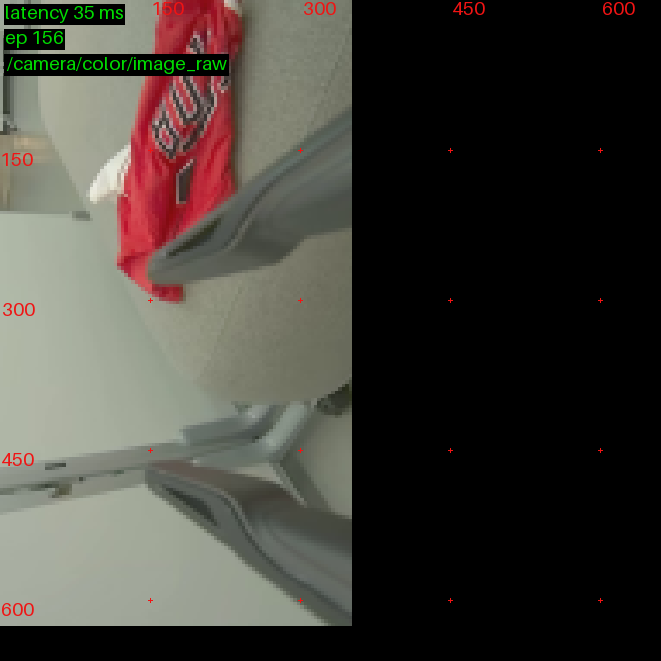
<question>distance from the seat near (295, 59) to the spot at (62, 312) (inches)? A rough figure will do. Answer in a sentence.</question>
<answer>The distance separating the seat near (295, 59) and the spot at (62, 312) is roughly 30 in.</answer>
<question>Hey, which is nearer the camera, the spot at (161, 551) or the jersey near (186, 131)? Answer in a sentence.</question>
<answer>Of the spot at (161, 551) and the jersey near (186, 131), the one in front from the camera's view is the jersey near (186, 131).</answer>
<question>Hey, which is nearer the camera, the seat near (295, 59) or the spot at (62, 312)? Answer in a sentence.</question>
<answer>Weighing the seat near (295, 59) against the spot at (62, 312) for camera distance, the nearer is the seat near (295, 59).</answer>
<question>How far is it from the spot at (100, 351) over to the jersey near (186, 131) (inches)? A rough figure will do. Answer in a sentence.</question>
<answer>Between the spot at (100, 351) and the jersey near (186, 131), the distance is 23 in.</answer>
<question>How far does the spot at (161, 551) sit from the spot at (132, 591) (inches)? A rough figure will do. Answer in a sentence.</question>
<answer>A straight line from the spot at (132, 591) to the spot at (161, 551) would be 3 in long.</answer>
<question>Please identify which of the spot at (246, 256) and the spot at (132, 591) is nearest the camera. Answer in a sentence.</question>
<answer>Of the spot at (246, 256) and the spot at (132, 591), the one in front from the camera's view is the spot at (246, 256).</answer>
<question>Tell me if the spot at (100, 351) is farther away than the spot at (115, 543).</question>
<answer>yes</answer>
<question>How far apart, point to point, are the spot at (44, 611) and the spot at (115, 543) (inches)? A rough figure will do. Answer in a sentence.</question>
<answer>The direct distance between the spot at (44, 611) and the spot at (115, 543) works out to 5 in.</answer>
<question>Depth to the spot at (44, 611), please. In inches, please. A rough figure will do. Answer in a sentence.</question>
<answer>The distance from the camera to the spot at (44, 611) is 20 in.</answer>
